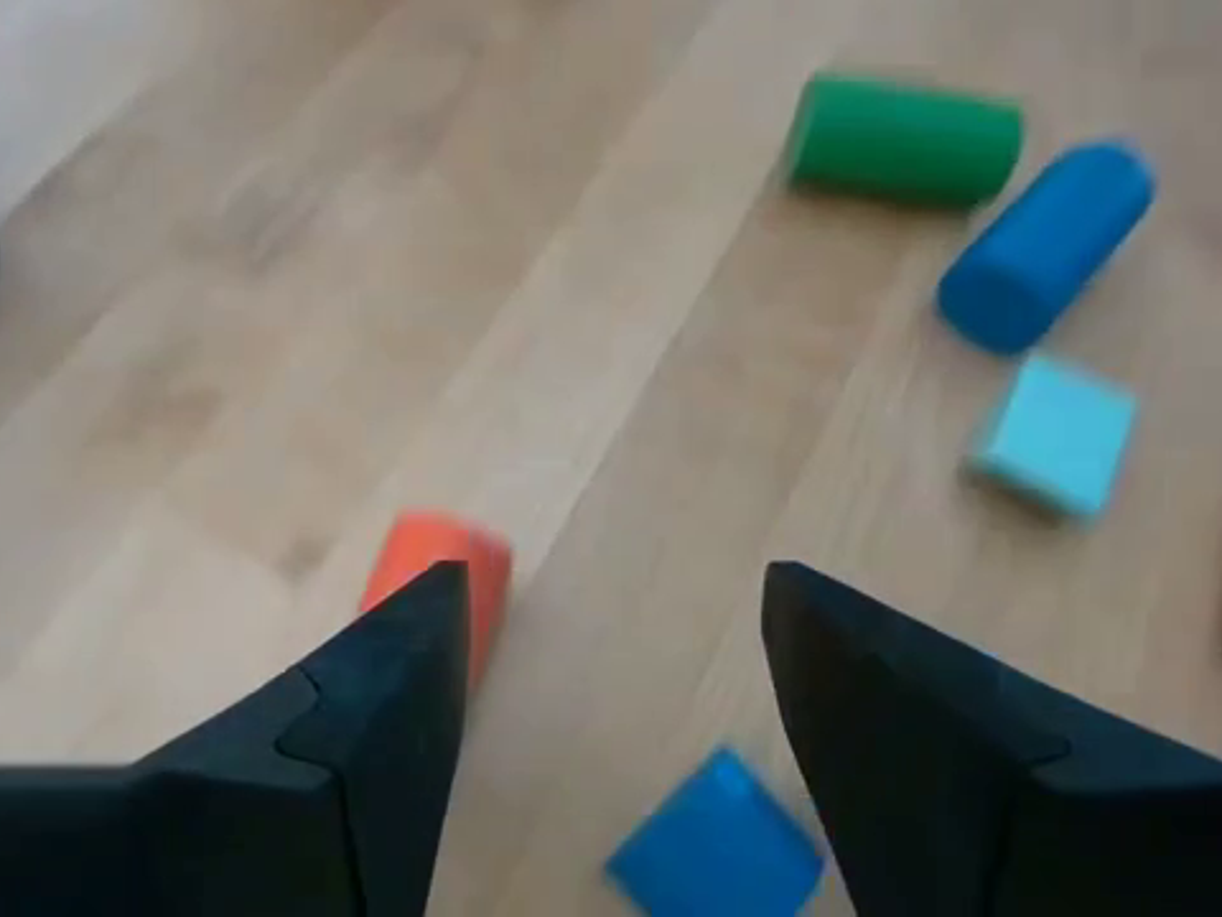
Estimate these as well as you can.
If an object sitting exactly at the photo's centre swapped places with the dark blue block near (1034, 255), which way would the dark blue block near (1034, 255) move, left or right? Left
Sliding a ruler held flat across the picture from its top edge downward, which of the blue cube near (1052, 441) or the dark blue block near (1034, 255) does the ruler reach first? The dark blue block
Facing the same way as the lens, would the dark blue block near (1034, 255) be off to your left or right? Right
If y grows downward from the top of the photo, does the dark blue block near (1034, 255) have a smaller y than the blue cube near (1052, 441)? Yes
